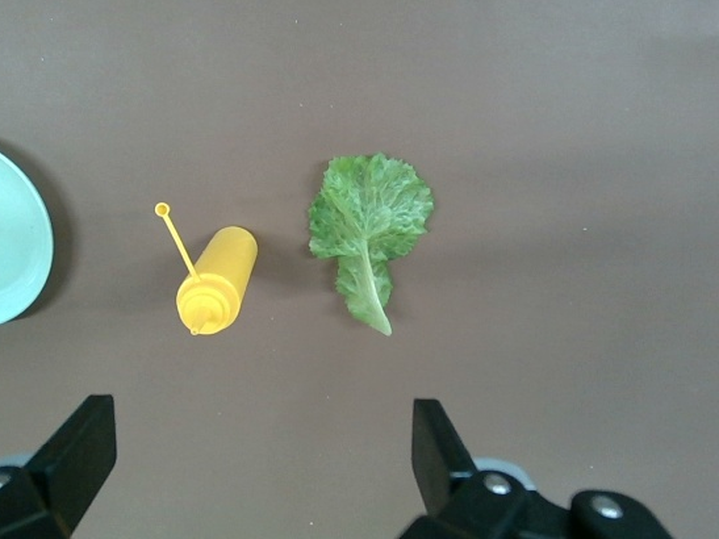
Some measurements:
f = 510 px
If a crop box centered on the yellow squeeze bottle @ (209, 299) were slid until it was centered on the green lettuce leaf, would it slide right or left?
right
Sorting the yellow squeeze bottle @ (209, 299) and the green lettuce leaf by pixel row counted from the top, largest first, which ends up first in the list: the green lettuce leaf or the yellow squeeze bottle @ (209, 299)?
the yellow squeeze bottle
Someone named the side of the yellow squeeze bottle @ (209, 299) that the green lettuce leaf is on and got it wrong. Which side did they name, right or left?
left
